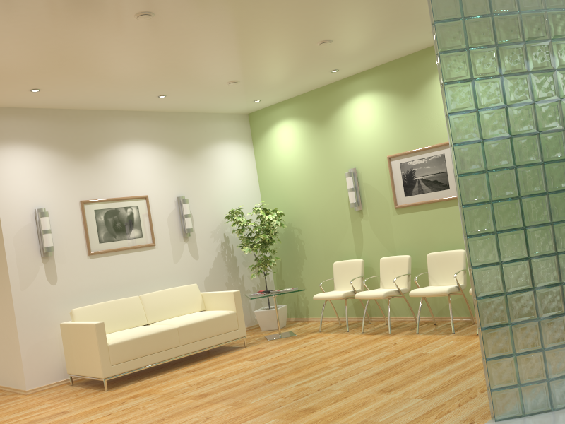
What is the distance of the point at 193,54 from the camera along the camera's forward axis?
6469 millimetres

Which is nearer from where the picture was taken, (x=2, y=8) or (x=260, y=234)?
(x=2, y=8)

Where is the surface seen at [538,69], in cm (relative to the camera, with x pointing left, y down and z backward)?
(-168, -93, -417)

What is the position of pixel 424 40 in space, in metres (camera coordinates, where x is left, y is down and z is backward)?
(-1.65, -1.98, -7.36)

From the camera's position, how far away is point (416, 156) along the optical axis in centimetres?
794

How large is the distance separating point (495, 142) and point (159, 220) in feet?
18.1

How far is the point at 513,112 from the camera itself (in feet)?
13.5

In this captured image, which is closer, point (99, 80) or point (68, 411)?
point (68, 411)

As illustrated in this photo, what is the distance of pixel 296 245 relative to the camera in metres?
9.56

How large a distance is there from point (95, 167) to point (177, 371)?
2.84m

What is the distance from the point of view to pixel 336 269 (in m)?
8.76

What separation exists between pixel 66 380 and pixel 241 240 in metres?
3.18

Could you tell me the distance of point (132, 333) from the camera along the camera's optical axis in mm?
7117

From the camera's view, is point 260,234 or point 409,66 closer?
point 409,66

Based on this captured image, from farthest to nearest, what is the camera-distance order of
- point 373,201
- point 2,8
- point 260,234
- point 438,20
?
point 260,234 → point 373,201 → point 2,8 → point 438,20

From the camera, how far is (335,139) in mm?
8842

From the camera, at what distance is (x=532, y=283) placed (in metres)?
4.08

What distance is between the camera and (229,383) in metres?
6.17

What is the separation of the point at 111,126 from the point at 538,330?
6.08 metres

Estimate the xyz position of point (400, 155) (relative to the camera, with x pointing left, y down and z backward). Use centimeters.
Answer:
(-150, -73, -808)

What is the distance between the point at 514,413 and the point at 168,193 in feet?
19.4

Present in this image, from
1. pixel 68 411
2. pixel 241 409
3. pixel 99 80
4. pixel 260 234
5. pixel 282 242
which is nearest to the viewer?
pixel 241 409

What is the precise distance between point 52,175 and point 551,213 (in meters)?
5.79
